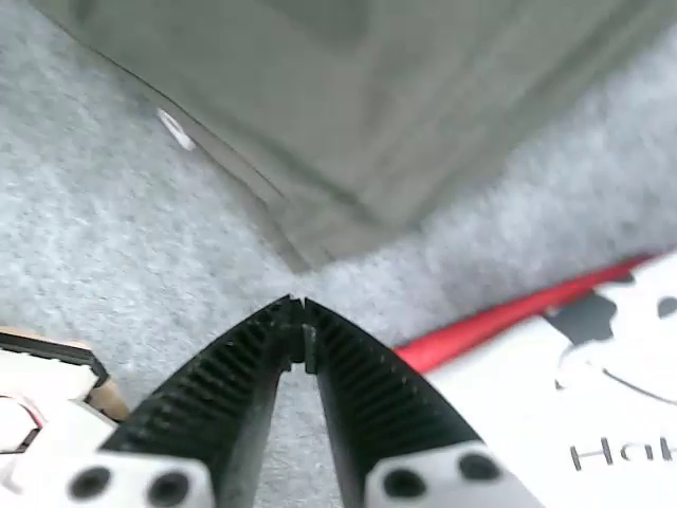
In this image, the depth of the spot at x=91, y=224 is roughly 20.2cm.
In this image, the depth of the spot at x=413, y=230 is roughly 19.2cm.
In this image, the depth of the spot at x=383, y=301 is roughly 21.0cm.
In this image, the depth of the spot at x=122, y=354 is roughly 23.7cm.
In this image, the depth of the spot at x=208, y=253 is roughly 20.5cm.
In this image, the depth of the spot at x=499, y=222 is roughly 18.9cm.
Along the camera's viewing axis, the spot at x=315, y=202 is 18.8cm out.
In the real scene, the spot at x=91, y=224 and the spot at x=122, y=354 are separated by 7.1cm, point to point.
